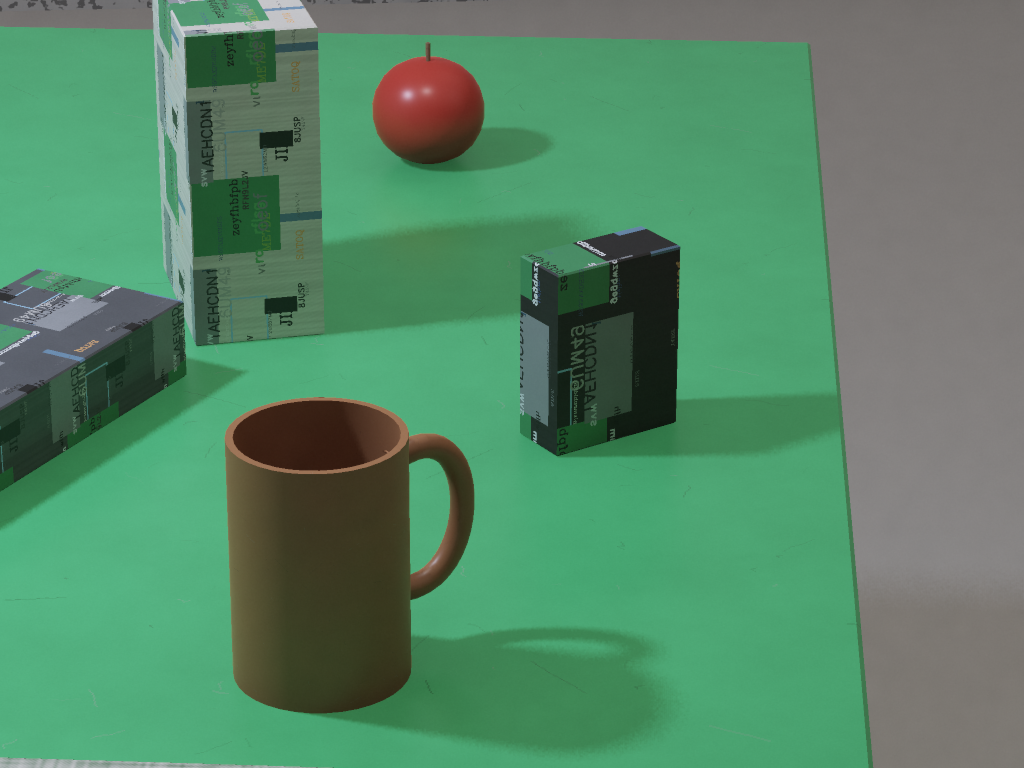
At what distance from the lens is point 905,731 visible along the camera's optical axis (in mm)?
2564

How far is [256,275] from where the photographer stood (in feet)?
5.161

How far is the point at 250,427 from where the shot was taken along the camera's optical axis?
1.267 meters

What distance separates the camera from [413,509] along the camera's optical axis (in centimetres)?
142.0

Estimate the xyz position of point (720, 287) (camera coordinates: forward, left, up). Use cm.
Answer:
(165.1, -10.4, 4.8)

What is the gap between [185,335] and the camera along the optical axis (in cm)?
159.3

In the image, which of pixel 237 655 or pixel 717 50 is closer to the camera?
pixel 237 655

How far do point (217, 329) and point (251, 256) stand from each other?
0.040m

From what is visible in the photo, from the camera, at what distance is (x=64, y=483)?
4.731 feet

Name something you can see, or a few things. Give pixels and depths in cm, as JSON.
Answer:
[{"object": "box", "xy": [240, 166], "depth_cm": 154.9}]

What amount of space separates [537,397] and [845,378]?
174.2 cm

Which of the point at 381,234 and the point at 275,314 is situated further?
the point at 381,234

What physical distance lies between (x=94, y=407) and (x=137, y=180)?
1.073 feet

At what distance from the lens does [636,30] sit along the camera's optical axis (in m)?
4.179

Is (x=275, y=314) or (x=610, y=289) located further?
(x=275, y=314)

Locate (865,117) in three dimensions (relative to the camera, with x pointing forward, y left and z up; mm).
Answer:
(3878, -415, 313)

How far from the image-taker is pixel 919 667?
8.719 feet

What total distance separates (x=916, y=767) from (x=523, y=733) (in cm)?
131.5
